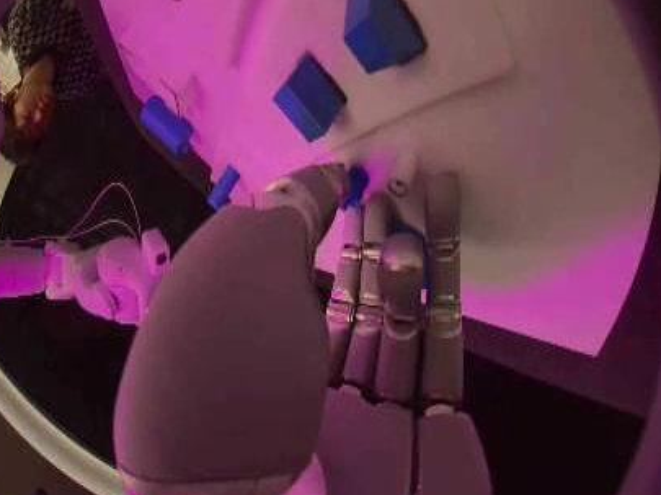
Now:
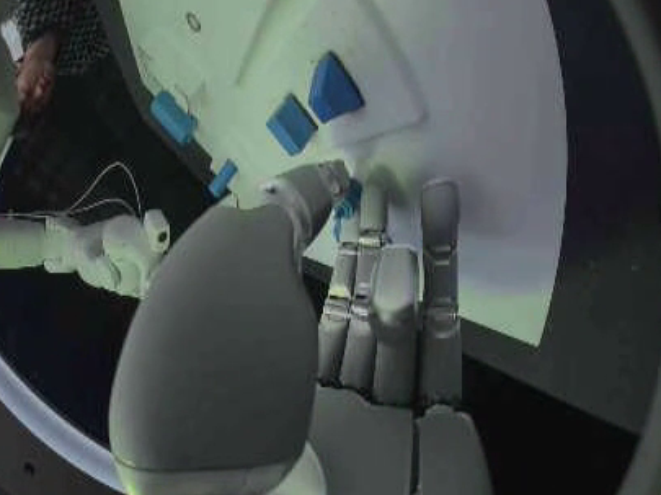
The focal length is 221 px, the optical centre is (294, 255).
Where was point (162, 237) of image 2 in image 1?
[160, 259]
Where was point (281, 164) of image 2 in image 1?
[291, 160]
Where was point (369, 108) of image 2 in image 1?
[430, 54]
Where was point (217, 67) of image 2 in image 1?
[207, 44]
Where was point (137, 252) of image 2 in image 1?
[135, 277]
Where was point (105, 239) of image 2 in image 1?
[101, 264]
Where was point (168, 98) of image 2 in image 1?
[158, 102]
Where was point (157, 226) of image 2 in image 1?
[156, 246]
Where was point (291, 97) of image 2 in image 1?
[308, 57]
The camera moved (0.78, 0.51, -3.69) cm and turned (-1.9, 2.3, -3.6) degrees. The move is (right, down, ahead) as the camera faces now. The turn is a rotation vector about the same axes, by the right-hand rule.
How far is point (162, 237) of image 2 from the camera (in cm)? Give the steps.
Same point in image 1: (160, 259)
Lens distortion: too large to triangulate
Depth: about 33.2 cm
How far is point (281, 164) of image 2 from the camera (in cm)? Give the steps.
Same point in image 1: (291, 160)
Lens distortion: too large to triangulate
Depth: about 18.7 cm
